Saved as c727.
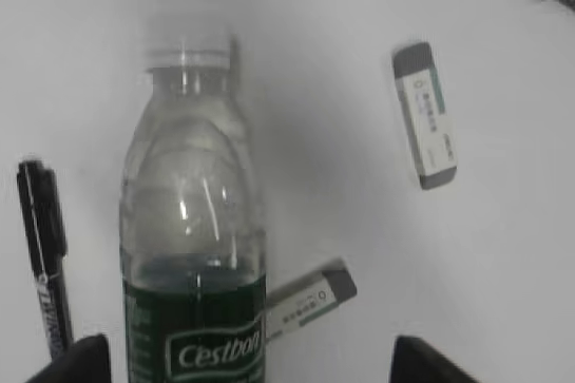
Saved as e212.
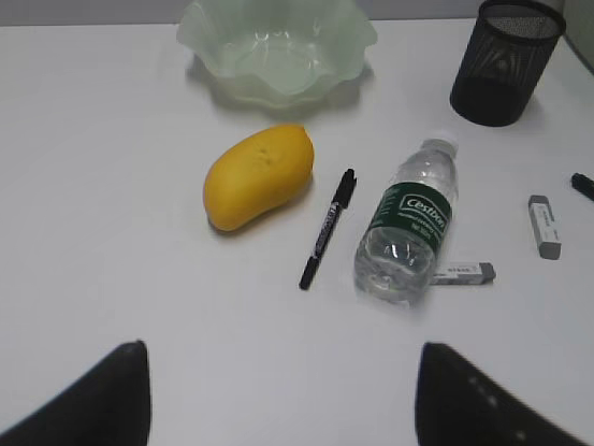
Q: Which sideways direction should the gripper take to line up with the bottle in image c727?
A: left
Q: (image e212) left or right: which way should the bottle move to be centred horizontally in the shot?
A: left
